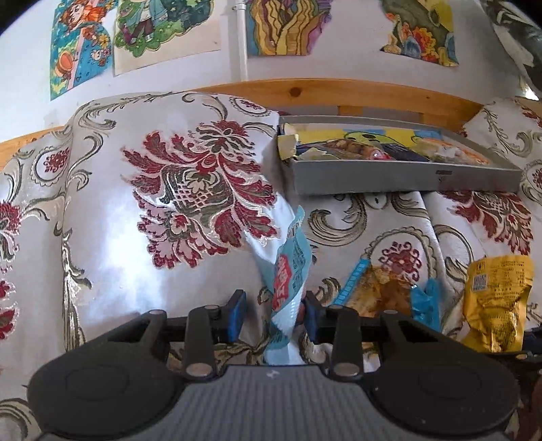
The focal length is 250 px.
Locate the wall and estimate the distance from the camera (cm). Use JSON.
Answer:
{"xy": [169, 80], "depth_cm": 42.8}

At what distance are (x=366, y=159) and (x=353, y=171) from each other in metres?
0.031

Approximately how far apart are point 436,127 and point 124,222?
0.562 metres

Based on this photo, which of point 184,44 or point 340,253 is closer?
point 340,253

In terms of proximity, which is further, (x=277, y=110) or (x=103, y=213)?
(x=277, y=110)

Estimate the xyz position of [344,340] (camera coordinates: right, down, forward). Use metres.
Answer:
(0.023, 0.034, 0.076)

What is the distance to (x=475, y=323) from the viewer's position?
0.128 metres

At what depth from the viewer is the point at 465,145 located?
0.346 m

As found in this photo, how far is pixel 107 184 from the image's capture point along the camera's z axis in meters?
0.157

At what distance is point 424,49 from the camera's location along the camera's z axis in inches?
15.40

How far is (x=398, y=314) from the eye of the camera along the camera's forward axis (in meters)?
0.093

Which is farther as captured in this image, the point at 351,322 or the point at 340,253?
the point at 340,253

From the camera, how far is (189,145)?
0.788 feet

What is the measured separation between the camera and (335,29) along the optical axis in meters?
0.388

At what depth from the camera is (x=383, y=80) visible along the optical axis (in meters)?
0.439

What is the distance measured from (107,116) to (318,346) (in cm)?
31.6

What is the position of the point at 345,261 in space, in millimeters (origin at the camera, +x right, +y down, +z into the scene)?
(59, 22, 199)

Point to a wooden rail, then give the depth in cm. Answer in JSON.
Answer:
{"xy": [339, 92], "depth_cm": 39.9}

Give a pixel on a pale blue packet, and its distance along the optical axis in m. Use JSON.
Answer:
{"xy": [288, 271], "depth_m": 0.132}

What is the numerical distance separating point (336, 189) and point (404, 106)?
0.336m
